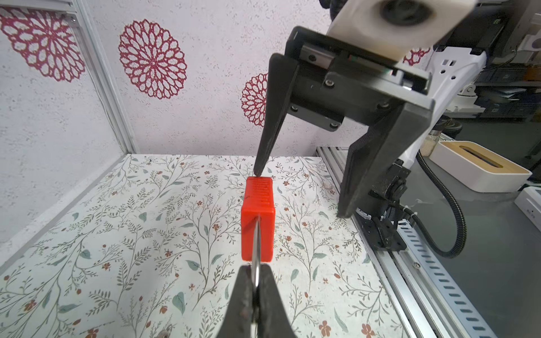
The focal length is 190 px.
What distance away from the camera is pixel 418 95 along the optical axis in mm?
121

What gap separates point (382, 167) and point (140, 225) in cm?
48.7

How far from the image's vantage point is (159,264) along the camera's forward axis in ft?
1.203

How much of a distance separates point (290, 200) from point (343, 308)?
23.9cm

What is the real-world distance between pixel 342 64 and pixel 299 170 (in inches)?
19.54

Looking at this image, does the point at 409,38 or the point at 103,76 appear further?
the point at 103,76

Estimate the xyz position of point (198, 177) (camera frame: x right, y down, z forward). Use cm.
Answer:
(-17.1, 3.0, 57.9)

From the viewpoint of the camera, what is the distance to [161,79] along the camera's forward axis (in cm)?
62.6

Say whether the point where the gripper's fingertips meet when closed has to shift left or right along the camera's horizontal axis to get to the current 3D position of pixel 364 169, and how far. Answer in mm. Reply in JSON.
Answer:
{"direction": "right", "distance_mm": 76}

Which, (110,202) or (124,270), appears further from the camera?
(110,202)

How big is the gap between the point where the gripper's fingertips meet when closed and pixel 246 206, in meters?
0.035

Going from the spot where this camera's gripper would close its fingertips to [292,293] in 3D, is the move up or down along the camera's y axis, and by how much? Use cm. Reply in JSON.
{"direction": "down", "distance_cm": 15.3}

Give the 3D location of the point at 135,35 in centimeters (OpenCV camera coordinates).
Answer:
(-35.2, -36.9, 56.6)

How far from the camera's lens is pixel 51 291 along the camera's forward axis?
1.078 ft

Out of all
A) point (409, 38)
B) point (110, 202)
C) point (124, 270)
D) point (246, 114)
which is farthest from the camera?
point (246, 114)

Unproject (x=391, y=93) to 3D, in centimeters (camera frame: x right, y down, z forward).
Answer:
(8.8, -4.5, 12.1)

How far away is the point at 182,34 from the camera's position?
562 mm

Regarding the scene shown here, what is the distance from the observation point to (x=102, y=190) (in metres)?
0.535

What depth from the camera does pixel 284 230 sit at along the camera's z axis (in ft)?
1.405

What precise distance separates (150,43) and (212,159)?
14.85 inches

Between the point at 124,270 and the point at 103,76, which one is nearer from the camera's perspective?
the point at 124,270

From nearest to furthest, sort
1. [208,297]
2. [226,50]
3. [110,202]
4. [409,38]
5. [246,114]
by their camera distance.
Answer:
1. [409,38]
2. [208,297]
3. [110,202]
4. [226,50]
5. [246,114]

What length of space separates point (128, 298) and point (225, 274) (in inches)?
6.41

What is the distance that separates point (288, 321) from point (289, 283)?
319mm

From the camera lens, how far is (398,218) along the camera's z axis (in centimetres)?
44.7

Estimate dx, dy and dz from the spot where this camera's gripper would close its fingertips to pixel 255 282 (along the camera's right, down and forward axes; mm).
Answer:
(1, -6, -16)

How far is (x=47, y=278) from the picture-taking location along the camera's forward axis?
0.346 meters
